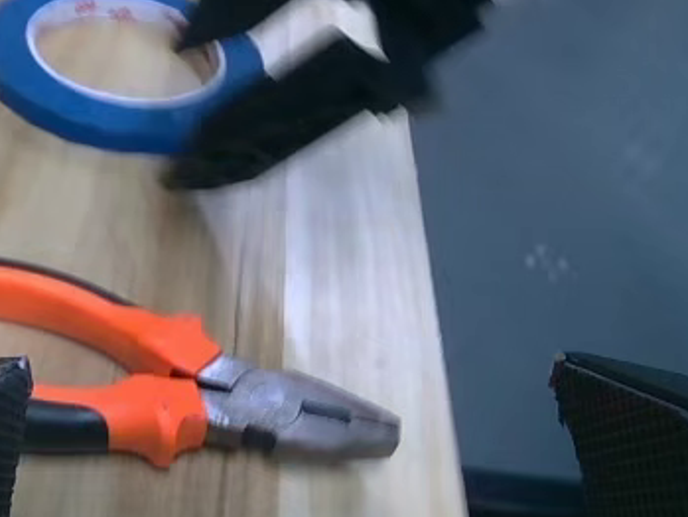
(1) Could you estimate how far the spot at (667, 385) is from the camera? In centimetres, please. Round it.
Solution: 9
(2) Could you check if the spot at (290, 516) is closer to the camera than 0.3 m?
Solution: Yes
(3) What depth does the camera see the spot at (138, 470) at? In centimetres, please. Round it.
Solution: 20
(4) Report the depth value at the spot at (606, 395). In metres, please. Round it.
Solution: 0.10
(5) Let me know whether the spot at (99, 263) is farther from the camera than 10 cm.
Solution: Yes
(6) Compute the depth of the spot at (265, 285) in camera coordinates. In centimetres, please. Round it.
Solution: 26
